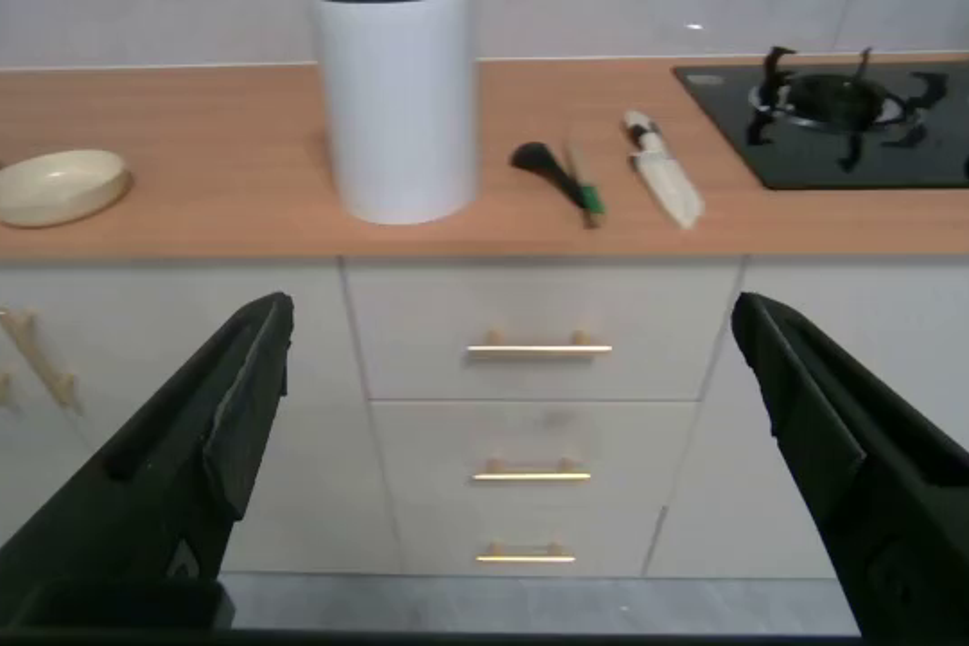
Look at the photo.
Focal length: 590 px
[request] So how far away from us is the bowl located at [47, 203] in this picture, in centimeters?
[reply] The depth of the bowl located at [47, 203] is 54.8 centimeters.
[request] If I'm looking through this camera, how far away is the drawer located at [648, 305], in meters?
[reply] Relative to the camera, the drawer located at [648, 305] sits at a depth of 0.595 meters.
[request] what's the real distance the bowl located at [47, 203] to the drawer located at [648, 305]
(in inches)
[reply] Measured point to point, the bowl located at [47, 203] and the drawer located at [648, 305] are 23.2 inches apart.
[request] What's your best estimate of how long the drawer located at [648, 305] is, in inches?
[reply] The estimated length of the drawer located at [648, 305] is 14.8 inches.
